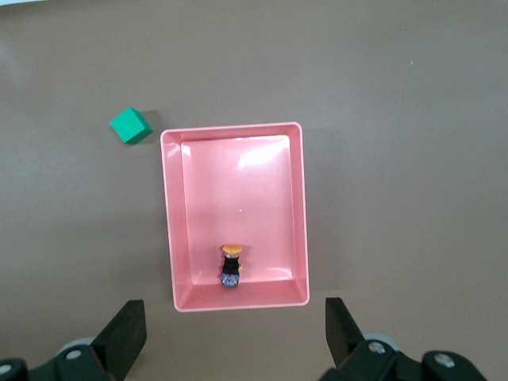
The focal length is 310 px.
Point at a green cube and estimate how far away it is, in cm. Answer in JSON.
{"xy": [131, 126], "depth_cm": 56.7}
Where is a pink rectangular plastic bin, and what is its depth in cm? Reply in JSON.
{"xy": [233, 178], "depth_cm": 62.3}
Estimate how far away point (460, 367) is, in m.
0.092
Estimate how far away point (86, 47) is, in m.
0.604
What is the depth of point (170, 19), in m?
0.599
